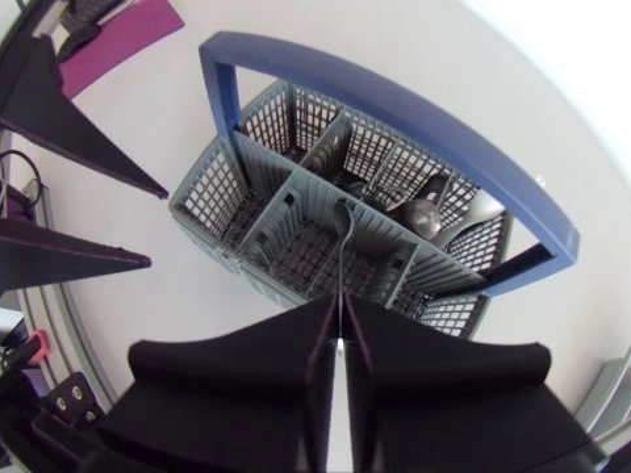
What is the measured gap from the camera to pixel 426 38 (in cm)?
41.3

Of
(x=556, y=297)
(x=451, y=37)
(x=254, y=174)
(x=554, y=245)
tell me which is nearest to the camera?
(x=554, y=245)

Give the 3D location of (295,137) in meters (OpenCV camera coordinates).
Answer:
(-0.021, -0.098, 0.284)

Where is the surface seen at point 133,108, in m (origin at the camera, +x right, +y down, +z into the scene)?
(-0.273, -0.181, 0.350)

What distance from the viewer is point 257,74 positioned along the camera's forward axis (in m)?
0.368

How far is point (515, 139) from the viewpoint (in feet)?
1.180

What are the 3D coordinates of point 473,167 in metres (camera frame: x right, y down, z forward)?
(0.056, -0.024, 0.094)

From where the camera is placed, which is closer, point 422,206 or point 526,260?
point 526,260

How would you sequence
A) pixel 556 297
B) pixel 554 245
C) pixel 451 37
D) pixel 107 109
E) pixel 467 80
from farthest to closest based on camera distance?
pixel 451 37 > pixel 467 80 > pixel 107 109 > pixel 556 297 > pixel 554 245

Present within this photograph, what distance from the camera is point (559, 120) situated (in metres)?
0.384

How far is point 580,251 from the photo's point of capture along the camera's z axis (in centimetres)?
31.4

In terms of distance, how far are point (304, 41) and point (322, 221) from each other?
1.048 ft

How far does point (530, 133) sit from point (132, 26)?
0.772 meters

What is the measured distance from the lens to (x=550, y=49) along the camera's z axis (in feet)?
1.209

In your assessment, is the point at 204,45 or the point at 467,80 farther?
the point at 467,80

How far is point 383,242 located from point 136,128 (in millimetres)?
358

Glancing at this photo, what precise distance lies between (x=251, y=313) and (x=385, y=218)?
170 millimetres

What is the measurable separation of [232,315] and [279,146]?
0.568 ft

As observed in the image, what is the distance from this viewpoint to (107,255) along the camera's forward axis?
88 mm

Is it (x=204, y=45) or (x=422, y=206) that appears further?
(x=422, y=206)

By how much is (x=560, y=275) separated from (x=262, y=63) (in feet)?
1.391

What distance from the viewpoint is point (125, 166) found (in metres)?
0.089

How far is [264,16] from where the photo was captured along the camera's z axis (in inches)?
16.24
